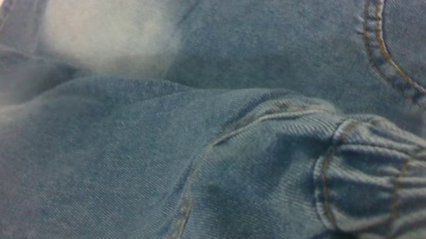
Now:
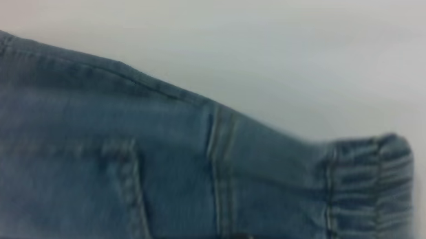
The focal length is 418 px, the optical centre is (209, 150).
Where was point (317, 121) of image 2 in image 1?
out of view
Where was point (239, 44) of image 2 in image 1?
out of view
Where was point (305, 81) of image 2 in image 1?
out of view
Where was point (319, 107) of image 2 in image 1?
out of view
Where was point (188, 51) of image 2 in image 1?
out of view
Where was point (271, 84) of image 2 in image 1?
out of view
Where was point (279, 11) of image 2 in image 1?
out of view
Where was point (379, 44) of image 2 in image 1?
out of view
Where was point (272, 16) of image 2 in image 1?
out of view
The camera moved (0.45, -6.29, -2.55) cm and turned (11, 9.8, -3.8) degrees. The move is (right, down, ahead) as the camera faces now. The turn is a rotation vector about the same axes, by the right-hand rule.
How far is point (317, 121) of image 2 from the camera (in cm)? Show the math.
In image 1: out of view, so can't triangulate
Depth ≈ 30.3 cm
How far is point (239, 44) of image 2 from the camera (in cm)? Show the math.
In image 1: out of view, so can't triangulate
Depth ≈ 35.5 cm
